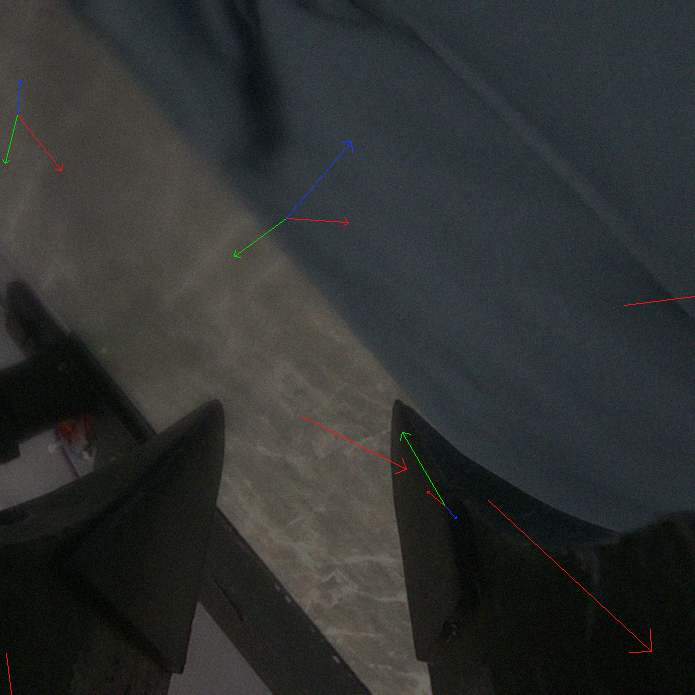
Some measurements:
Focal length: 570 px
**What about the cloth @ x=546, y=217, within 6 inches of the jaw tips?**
Yep

